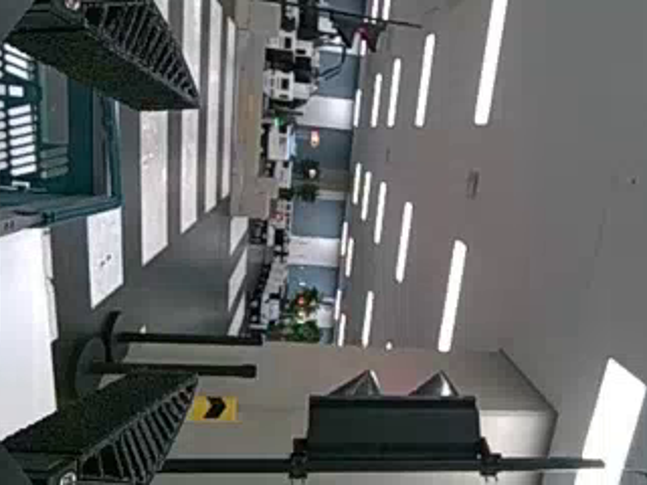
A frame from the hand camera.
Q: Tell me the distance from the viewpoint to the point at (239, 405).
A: Depth: 2.54 m.
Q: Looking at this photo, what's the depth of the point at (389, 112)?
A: 8.62 m.
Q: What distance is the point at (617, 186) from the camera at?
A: I'd estimate 2.15 m.
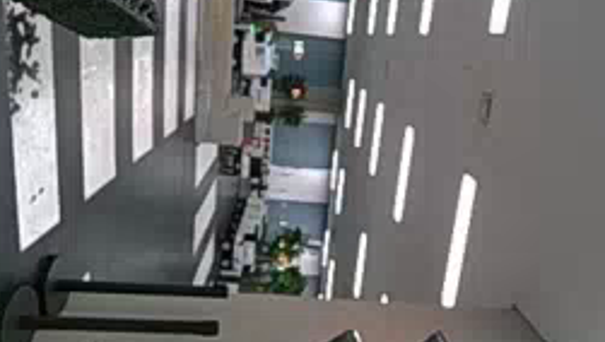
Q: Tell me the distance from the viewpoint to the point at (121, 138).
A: Depth: 3.78 m.
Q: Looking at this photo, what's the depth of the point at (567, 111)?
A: 2.84 m.
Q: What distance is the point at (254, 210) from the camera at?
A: I'd estimate 12.26 m.
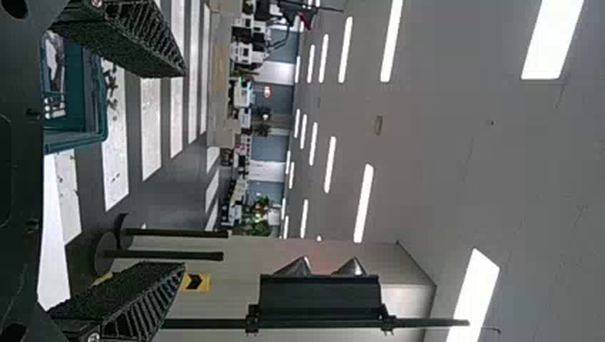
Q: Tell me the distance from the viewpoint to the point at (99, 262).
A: Depth: 2.19 m.
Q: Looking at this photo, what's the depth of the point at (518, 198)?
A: 1.88 m.
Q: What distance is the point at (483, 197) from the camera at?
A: I'd estimate 2.20 m.
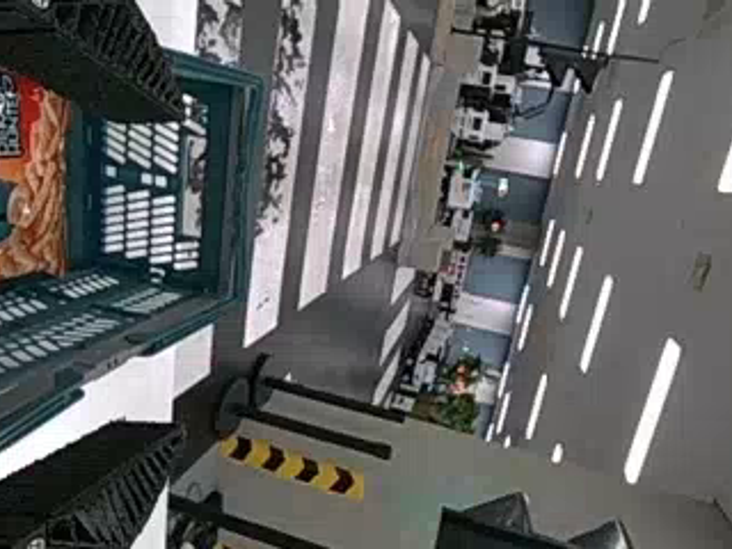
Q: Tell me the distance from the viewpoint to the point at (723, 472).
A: Depth: 2.79 m.
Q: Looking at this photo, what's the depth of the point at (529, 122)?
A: 13.12 m.
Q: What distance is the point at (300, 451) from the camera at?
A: I'd estimate 2.67 m.
